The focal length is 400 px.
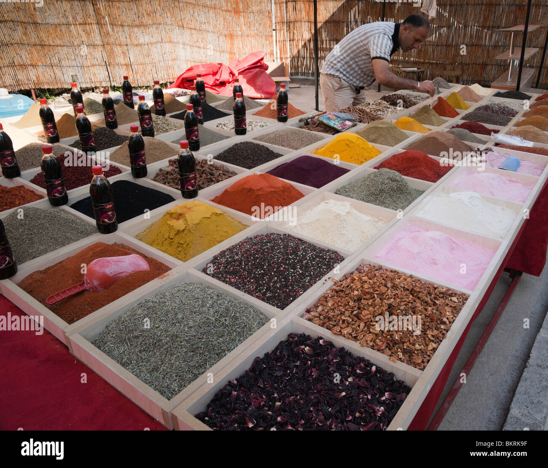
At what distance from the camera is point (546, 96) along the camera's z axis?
15.3 feet

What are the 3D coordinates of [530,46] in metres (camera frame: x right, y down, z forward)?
(4.75, -3.47, 7.46)

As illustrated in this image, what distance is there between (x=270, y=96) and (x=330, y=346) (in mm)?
6225

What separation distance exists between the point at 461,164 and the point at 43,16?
20.8 ft

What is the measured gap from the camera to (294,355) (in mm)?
1363

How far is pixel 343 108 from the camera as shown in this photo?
432 cm

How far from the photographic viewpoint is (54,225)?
6.57 ft

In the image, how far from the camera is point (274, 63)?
26.7ft

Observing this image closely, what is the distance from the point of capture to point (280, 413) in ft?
3.84

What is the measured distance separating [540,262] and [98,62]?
6832 mm

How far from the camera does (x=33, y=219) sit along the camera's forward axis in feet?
6.52

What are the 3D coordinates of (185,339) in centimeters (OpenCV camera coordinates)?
(-30, 36, 135)

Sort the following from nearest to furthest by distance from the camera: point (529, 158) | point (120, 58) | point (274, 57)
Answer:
point (529, 158)
point (120, 58)
point (274, 57)

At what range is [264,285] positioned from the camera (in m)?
1.67

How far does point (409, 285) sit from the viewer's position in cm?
155

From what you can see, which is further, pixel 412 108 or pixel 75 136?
pixel 412 108

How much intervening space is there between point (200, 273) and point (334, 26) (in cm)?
860

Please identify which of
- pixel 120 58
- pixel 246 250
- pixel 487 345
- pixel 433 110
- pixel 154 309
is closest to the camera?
pixel 154 309

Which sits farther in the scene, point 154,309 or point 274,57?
point 274,57

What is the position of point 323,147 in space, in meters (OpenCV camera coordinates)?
(0.38, -0.66, 3.07)

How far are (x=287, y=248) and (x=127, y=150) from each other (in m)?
1.70

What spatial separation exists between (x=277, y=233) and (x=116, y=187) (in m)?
1.07
